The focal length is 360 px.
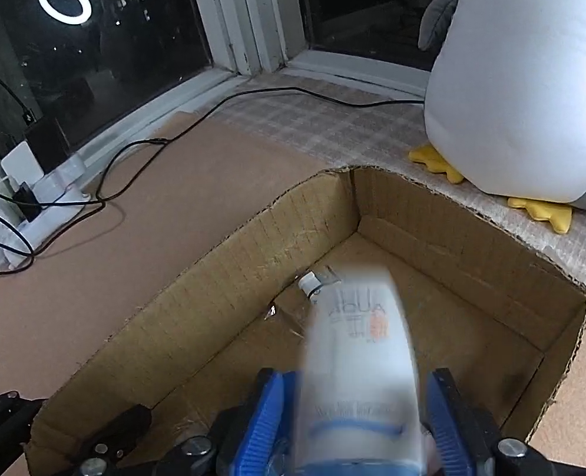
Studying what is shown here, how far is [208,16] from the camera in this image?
1.592 feet

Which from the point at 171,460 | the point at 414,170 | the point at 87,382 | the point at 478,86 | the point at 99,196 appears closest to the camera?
the point at 171,460

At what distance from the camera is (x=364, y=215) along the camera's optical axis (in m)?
0.25

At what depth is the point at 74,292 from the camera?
0.980 feet

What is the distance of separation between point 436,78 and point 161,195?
28.3 centimetres

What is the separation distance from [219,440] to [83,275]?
0.986ft

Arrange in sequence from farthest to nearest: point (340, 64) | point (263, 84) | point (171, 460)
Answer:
point (263, 84) → point (340, 64) → point (171, 460)

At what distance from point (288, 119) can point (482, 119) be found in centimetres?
24.4

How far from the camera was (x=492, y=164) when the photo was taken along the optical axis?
0.771 feet

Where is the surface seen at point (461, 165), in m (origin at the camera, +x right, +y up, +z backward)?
(0.132, 0.061, -0.265)

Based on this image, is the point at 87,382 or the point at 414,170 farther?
the point at 414,170

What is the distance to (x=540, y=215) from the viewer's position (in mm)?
233

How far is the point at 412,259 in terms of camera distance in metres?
0.23

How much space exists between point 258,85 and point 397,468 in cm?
52.8

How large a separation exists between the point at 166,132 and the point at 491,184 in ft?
1.32

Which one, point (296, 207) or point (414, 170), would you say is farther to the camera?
point (414, 170)

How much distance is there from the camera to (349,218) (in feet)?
0.82

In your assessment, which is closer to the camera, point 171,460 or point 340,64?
point 171,460

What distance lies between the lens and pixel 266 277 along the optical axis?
8.78 inches

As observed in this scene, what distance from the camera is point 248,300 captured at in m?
0.22

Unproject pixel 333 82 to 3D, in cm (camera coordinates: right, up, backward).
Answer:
(4.8, 21.4, -46.7)

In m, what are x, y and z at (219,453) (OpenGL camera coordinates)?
(-0.018, -0.047, -0.070)

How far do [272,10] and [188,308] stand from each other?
0.47 meters
